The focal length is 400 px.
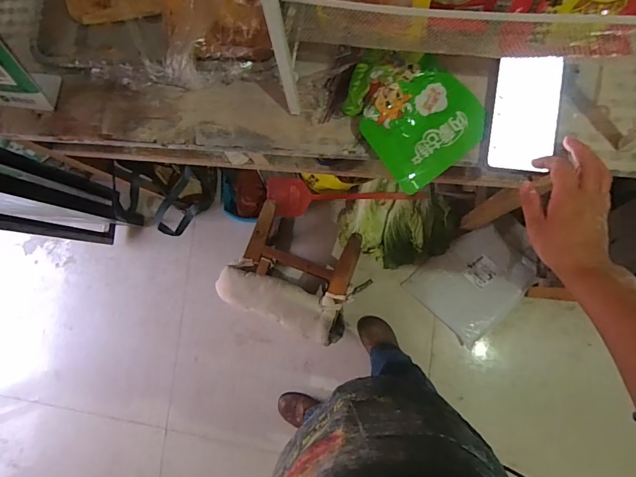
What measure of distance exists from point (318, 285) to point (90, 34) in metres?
0.883

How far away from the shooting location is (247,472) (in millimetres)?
1220

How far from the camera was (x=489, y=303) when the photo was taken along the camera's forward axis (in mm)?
1208

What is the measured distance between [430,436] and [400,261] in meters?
0.794

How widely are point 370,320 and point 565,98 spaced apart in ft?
2.792

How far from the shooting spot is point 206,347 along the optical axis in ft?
4.189

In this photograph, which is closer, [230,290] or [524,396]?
[230,290]

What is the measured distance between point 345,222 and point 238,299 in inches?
16.48

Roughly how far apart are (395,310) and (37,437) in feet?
4.283

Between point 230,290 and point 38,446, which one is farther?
point 38,446

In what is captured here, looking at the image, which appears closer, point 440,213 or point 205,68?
point 205,68

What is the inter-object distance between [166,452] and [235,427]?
24.9 centimetres

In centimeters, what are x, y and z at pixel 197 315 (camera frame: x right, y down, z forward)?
(-40.1, 25.6, 129.1)

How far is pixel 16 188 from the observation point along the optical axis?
0.958 m

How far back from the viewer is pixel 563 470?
3.744 feet

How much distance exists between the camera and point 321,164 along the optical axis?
2.333 feet

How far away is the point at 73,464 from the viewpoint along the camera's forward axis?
130.3 centimetres

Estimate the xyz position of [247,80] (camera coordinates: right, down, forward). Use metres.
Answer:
(-0.098, -0.220, 0.545)

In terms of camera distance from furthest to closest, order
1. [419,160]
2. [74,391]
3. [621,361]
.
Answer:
[74,391]
[419,160]
[621,361]

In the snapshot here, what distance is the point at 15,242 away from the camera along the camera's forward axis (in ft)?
4.625

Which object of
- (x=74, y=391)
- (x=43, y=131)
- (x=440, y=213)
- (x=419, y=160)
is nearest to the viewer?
(x=419, y=160)

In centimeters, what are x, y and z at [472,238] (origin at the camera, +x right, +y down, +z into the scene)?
(45.8, -0.1, 121.1)

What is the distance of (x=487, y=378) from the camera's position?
47.62 inches
